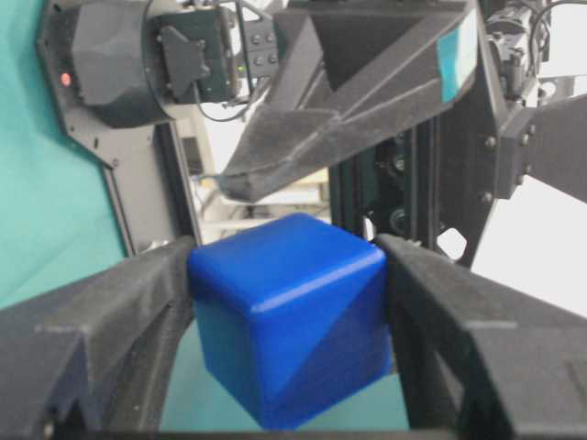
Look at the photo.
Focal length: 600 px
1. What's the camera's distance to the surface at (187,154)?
89.0 cm.
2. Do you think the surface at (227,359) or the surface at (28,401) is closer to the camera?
The surface at (28,401).
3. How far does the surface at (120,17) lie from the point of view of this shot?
52.2 cm.
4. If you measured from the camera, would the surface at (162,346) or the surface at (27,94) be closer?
The surface at (162,346).
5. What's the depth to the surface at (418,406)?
12.0 cm.
